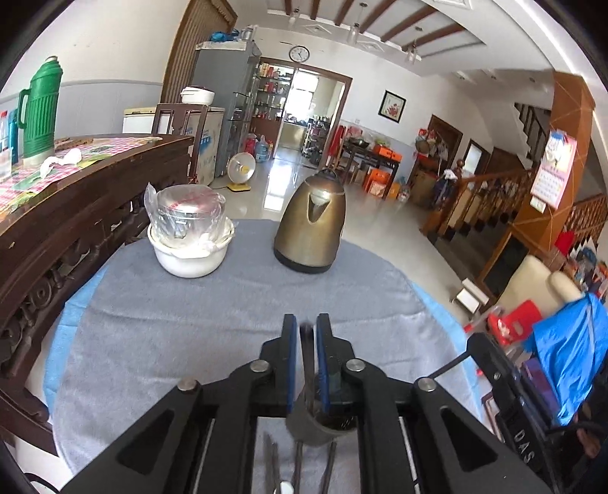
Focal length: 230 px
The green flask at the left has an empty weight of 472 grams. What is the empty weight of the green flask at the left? The green flask's empty weight is 472 grams.
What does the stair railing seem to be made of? Brown wood
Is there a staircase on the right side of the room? Yes, there is a staircase on the right side of the room.
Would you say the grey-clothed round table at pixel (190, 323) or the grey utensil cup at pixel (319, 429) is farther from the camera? grey-clothed round table
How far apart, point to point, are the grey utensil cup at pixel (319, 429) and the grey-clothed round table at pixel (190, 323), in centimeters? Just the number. 26.4
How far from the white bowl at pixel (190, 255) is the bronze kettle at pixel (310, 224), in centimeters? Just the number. 24.7
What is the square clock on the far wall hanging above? The clock on the far wall is round, not square, and it hangs above a doorway.
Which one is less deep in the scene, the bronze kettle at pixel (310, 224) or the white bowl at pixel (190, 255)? white bowl
